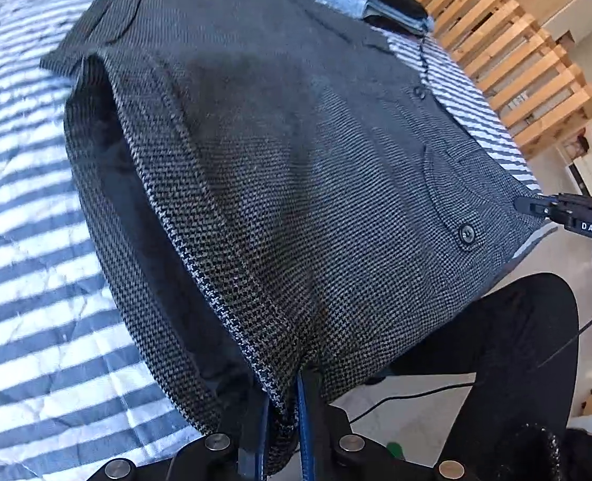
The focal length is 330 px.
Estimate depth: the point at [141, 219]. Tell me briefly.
Approximately 14.3 cm.
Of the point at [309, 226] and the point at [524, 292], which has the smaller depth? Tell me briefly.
The point at [309, 226], it seems.
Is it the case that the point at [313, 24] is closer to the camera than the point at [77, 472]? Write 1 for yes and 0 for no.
0
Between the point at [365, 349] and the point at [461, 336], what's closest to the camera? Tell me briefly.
The point at [365, 349].
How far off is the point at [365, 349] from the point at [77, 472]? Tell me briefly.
Approximately 17.2 cm.
